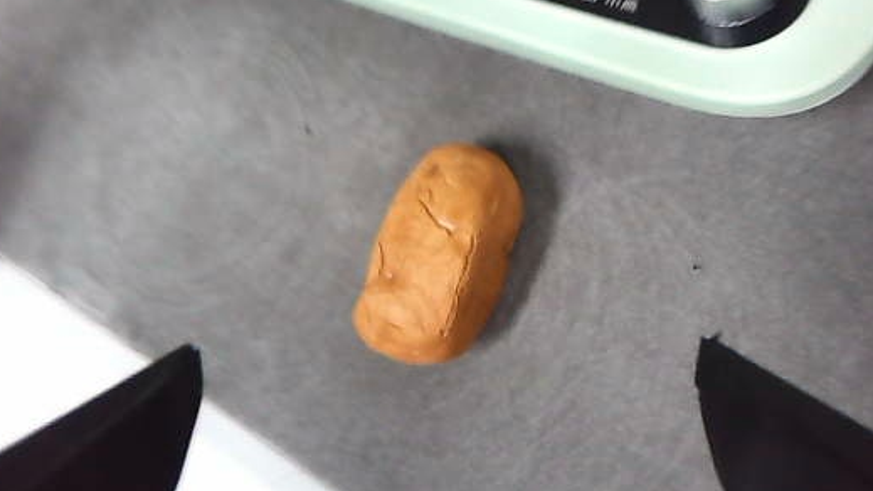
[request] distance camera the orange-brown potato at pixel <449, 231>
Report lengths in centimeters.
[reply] 29.1
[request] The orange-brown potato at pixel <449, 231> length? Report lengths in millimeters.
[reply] 90
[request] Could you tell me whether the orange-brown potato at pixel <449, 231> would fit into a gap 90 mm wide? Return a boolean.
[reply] true
